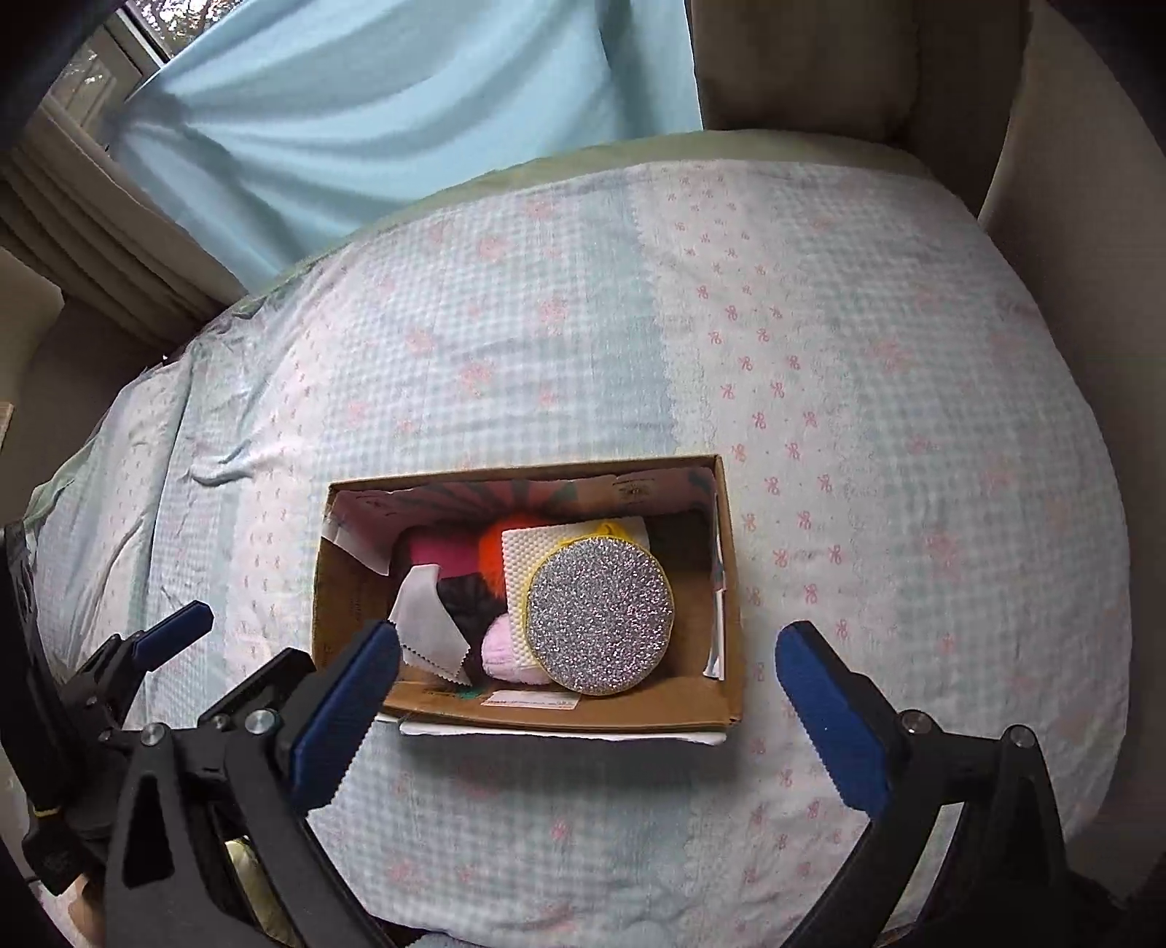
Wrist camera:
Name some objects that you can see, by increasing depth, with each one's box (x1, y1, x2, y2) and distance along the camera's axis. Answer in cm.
cardboard box: [312, 456, 744, 743]; 27.4 cm
round silver glitter sponge: [525, 536, 674, 696]; 29.3 cm
white textured cloth: [501, 517, 650, 671]; 31.2 cm
white textured cloth: [36, 161, 1130, 948]; 31.8 cm
red yarn ball: [479, 512, 555, 601]; 32.6 cm

